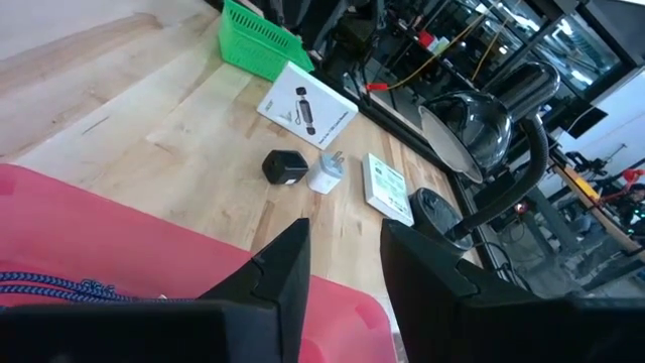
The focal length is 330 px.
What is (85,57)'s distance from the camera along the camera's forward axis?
329 mm

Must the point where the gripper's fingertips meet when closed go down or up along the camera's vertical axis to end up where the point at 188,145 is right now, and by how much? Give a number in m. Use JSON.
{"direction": "up", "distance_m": 0.051}

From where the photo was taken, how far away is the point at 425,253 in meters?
0.079

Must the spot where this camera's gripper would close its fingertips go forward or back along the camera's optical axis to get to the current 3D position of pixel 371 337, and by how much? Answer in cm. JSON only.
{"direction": "forward", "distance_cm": 12.6}

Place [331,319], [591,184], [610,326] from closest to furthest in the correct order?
[610,326]
[331,319]
[591,184]

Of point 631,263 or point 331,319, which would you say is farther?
point 631,263

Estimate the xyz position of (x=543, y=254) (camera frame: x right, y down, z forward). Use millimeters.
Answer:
(1972, 679, 2896)

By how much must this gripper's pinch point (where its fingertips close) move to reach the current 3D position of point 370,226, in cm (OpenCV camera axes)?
(5.4, 4.5, 32.9)

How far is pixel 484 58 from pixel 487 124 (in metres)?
3.935

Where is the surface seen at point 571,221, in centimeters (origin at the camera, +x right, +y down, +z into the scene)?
(230.0, 39.7, 299.5)

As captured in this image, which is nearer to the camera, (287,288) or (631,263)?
(287,288)

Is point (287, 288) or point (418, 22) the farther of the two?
point (418, 22)

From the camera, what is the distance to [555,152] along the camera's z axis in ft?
10.720

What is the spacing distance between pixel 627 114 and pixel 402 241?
14.713 ft

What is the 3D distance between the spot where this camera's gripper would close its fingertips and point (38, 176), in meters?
0.159

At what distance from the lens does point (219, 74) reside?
1.529 feet

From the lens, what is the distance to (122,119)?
30.5 cm

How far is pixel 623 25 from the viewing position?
143.68 inches

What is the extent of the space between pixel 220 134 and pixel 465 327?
14.09 inches

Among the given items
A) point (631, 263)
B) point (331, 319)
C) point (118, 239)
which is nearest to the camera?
point (118, 239)

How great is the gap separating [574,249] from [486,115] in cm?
304.1

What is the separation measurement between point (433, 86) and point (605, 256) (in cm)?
221.4

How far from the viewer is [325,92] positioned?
0.438 m

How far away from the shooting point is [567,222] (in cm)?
293.6

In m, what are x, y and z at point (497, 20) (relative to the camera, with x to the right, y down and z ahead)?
(2.134, -1.908, 3.960)

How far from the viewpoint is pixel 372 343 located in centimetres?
23.1

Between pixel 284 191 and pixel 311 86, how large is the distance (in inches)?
5.82
